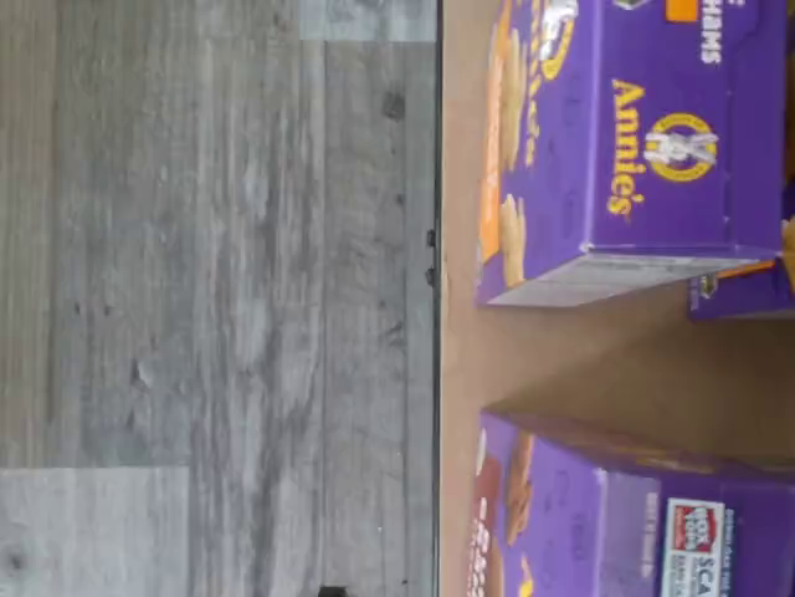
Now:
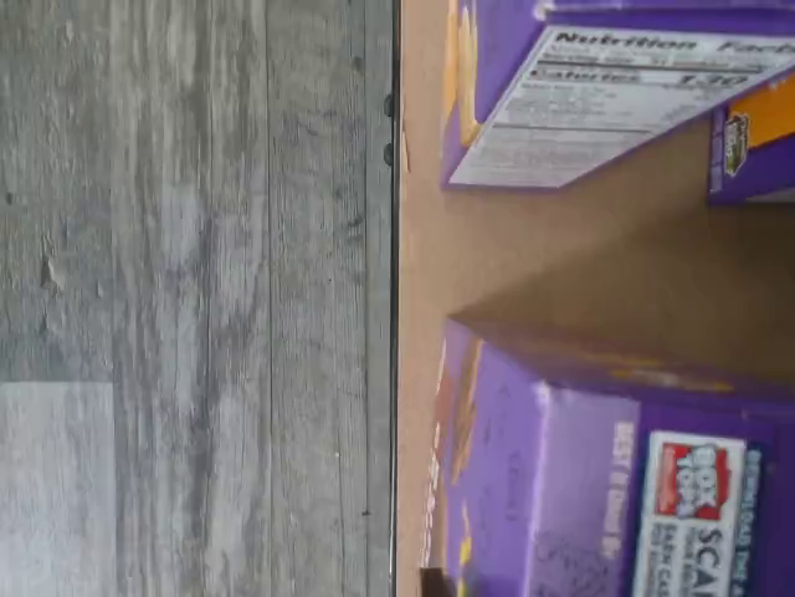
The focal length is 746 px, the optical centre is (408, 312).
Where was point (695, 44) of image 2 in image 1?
[675, 260]
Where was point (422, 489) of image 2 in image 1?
[466, 555]
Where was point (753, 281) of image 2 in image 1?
[729, 381]
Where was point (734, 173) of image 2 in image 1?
[708, 296]
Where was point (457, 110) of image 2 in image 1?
[500, 259]
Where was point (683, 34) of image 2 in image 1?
[669, 256]
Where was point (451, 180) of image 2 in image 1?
[488, 302]
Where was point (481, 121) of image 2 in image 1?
[527, 279]
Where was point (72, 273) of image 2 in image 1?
[158, 373]
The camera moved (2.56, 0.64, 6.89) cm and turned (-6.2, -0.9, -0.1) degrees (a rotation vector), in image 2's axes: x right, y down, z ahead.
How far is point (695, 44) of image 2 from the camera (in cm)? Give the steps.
In image 1: (675, 260)
Lens distortion: small
With the camera's turn undone = (675, 260) rotated by (6.2, 0.9, 0.1) degrees = (692, 178)
Shift in y = 178 - 44 = 134 px
Pixels from centre = 178 - 312 = -134 px
Depth = (focal length * move down - pixels from centre * move ahead) / shift = (746 * 0.64 - (-134) * 6.89) / 134 = (477.44 - (-923.26)) / 134 = 1400.7 / 134 = 10.5 cm
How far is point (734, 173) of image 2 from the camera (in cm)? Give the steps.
In image 1: (708, 296)
Lens distortion: small
With the camera's turn undone = (708, 296) rotated by (6.2, 0.9, 0.1) degrees = (724, 215)
Shift in y = 215 - 173 = 42 px
Pixels from centre = 215 - 312 = -97 px
Depth = (focal length * move down - pixels from centre * move ahead) / shift = (746 * 0.64 - (-97) * 6.89) / 42 = (477.44 - (-668.33)) / 42 = 1145.77 / 42 = 27.3 cm
